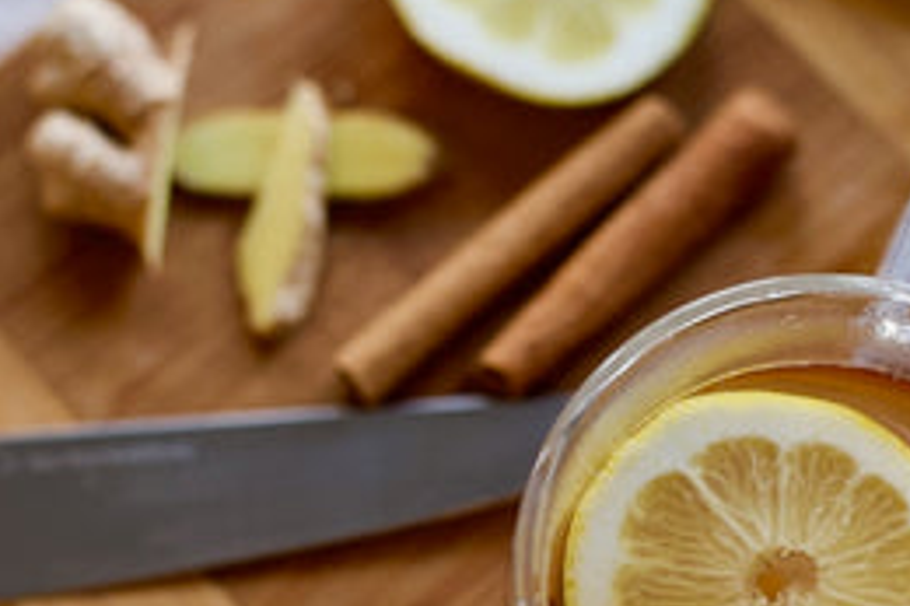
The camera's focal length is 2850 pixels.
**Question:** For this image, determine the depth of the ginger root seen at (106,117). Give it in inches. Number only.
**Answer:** 19

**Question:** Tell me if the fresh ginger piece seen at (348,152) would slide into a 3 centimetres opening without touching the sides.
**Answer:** Yes.

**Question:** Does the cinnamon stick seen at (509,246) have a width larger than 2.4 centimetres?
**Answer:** No.

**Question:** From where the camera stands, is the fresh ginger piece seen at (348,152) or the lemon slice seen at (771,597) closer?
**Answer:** lemon slice

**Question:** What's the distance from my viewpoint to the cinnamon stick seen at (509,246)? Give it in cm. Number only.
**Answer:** 46

